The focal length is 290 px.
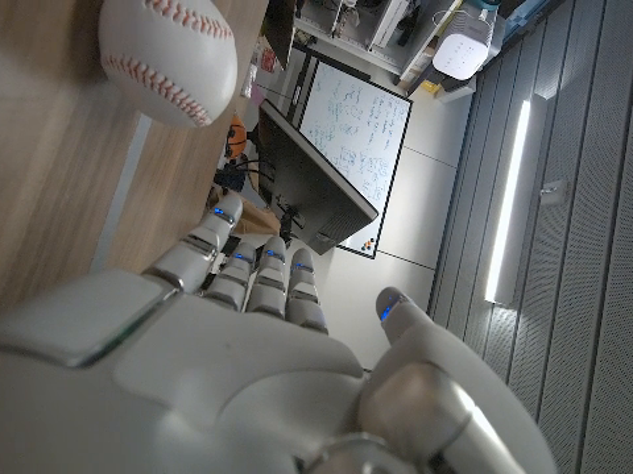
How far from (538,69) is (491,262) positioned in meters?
1.308

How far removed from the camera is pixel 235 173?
0.920 m

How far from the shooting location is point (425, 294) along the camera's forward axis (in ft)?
7.947

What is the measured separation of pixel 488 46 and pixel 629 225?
1.229 meters

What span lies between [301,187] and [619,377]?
4.650 feet

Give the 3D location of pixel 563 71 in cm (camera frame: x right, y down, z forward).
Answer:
(152.1, -93.8, 176.9)

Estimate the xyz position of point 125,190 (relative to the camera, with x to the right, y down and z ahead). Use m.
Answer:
(-0.150, -0.034, 0.236)

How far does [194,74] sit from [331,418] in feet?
0.541

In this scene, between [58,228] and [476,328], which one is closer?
[58,228]

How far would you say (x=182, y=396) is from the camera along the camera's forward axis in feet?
0.179

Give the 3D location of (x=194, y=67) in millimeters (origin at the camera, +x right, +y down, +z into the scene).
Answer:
(-63, -82, 157)

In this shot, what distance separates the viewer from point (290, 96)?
211.6 cm

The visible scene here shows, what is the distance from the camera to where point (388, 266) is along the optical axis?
238.3 centimetres

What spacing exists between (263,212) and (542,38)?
2.237 metres

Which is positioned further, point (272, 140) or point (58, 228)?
point (272, 140)

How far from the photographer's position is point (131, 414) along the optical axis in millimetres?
49

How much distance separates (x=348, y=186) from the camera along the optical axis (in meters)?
0.696

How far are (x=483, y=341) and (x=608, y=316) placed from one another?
0.680m

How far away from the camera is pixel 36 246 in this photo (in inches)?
6.40

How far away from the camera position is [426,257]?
2460 millimetres

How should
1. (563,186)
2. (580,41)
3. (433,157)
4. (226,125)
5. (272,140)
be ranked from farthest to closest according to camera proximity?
(433,157) > (580,41) > (563,186) > (272,140) > (226,125)

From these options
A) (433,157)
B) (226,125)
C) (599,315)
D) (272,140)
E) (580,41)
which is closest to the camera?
(226,125)
